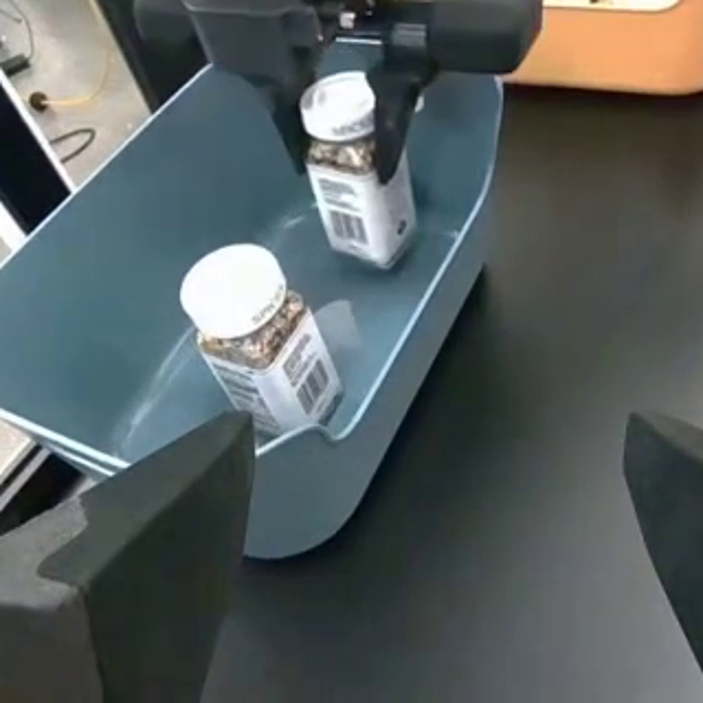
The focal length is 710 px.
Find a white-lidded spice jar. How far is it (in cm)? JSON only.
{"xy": [266, 354], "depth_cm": 31.9}
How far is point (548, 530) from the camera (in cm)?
32.7
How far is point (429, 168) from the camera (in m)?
0.440
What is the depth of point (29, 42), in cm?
303.9
